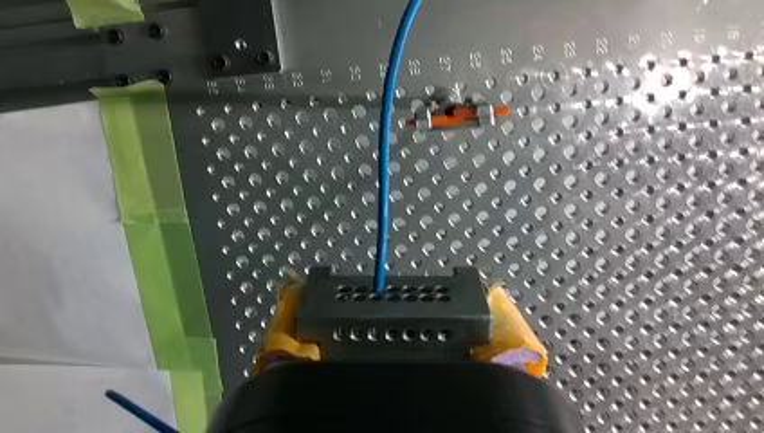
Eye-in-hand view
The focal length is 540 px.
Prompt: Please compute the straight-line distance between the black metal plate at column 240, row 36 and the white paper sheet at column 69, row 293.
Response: 24.2 cm

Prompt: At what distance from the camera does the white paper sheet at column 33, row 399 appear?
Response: 46.2 cm

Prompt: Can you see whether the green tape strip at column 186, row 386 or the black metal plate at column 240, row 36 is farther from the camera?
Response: the green tape strip

